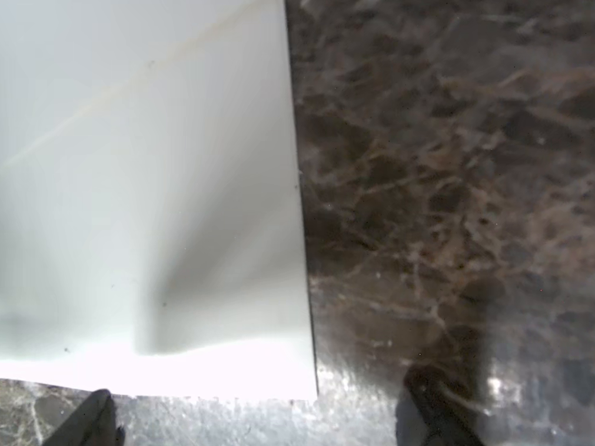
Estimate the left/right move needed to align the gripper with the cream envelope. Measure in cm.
left 7.1 centimetres
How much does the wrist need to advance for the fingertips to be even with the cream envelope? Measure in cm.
4.2 centimetres
